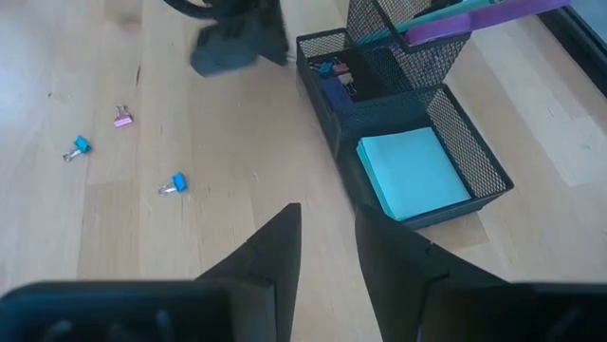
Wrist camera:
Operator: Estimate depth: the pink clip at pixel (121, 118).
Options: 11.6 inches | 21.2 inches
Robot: 11.6 inches
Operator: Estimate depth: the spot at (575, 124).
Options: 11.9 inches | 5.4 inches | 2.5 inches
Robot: 11.9 inches
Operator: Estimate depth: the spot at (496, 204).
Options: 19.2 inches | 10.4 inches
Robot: 10.4 inches
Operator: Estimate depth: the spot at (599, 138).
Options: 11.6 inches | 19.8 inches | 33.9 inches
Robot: 11.6 inches
